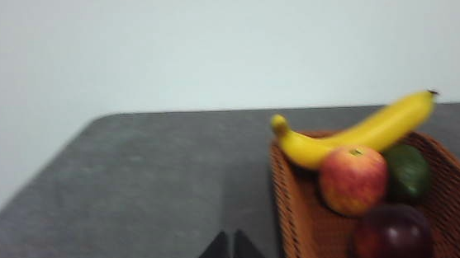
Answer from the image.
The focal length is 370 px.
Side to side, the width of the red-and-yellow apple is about 6.8 cm.
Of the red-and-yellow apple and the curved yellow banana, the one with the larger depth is the curved yellow banana.
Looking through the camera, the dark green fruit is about 39.2 cm away.
